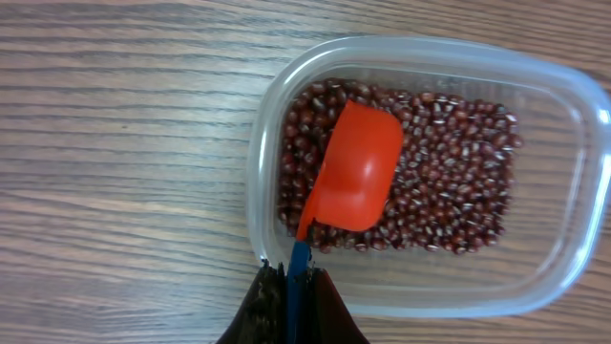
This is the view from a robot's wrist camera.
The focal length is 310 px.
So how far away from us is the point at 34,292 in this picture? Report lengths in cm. 19.4 cm.
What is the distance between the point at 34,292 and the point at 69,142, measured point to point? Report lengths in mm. 100 mm.
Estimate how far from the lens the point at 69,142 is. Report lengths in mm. 181 mm.
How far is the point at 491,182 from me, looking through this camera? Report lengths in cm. 18.0 cm.
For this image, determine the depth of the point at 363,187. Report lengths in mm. 134 mm.
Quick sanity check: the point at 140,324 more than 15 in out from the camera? No.
